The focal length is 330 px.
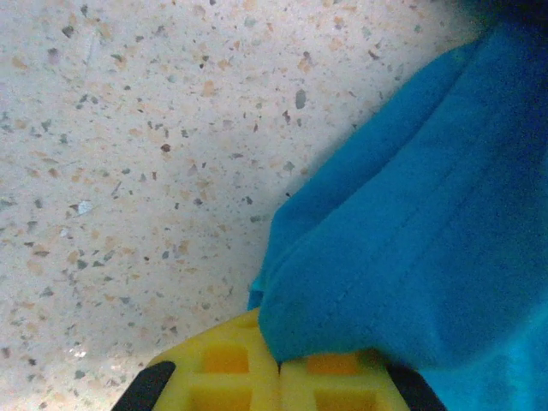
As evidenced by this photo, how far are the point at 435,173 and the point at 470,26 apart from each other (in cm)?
5.5

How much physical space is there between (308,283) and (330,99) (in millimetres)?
57

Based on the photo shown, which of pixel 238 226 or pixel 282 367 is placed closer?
pixel 282 367

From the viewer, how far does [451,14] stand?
0.10 m

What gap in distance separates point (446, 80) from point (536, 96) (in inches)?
0.93

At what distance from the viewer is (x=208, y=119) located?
0.308 ft

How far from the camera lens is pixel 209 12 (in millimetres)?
91

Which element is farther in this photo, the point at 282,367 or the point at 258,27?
the point at 258,27

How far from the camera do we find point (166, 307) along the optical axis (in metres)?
0.10

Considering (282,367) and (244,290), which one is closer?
(282,367)

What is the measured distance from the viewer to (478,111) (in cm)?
9.3

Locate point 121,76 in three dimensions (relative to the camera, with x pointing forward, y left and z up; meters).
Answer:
(0.089, 0.041, 0.035)

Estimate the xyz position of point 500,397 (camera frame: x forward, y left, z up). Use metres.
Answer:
(0.102, -0.070, -0.060)

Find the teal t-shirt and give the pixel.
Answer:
(427,240)

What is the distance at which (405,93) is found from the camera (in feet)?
0.32

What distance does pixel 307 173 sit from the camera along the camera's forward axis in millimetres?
100

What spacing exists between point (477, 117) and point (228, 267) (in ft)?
0.27

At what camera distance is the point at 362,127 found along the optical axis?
9.7 cm
